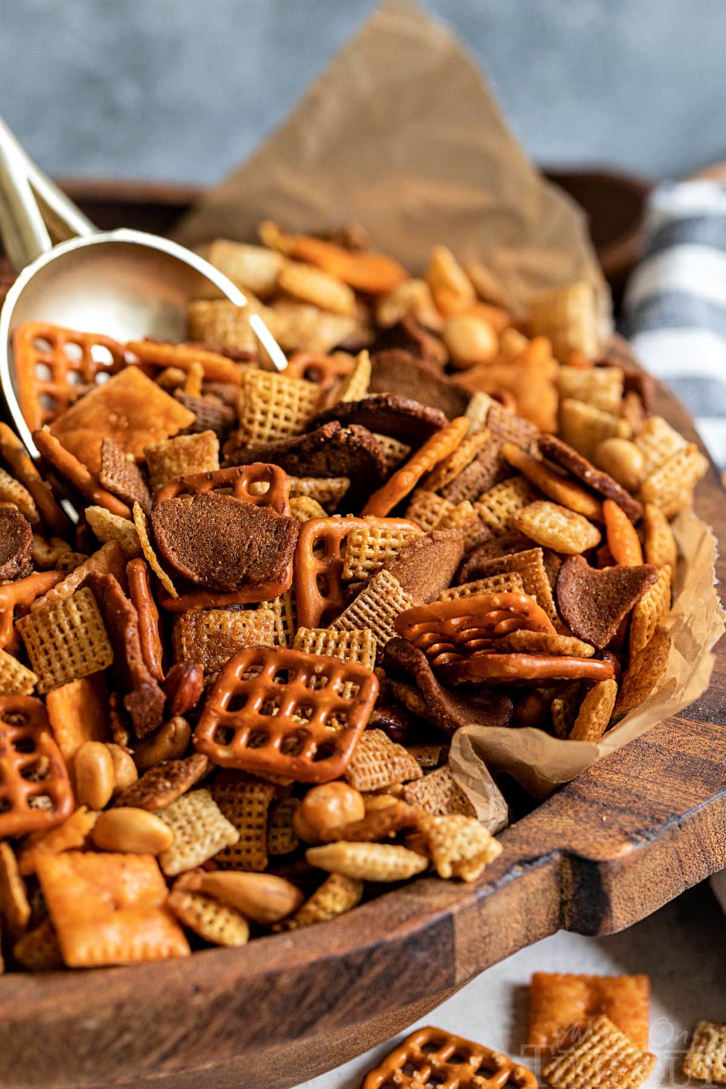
* **the pretzel at x=297, y=719 distance to camera (cm):** 30.2
* **the rice chex piece at x=368, y=860 distance to camera (cm):** 28.0
* **the spot at pixel x=273, y=424 distance to camera (cm):** 36.7
* **the spot at pixel x=676, y=489 distance to camera (cm):** 37.7
* **the peanut at x=248, y=893 distance to camera (cm):** 28.1
* **the spot at pixel x=152, y=824 distance to camera (cm):** 28.4
